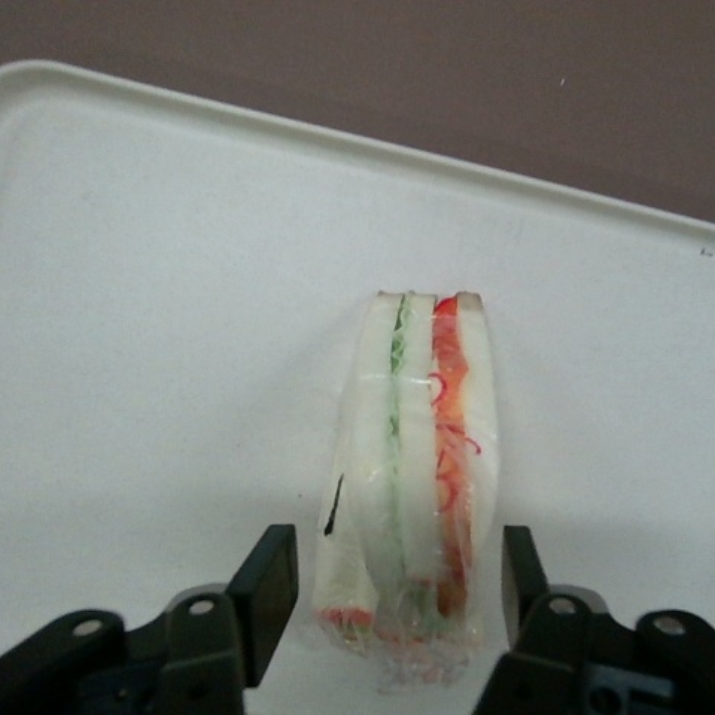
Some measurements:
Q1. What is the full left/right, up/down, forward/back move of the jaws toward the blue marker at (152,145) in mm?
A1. Not found

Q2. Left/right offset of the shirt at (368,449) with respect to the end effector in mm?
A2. No shirt in this image

Q3. At which pixel can you see the tray, and how far away, in mm?
A3. (145,298), 237 millimetres

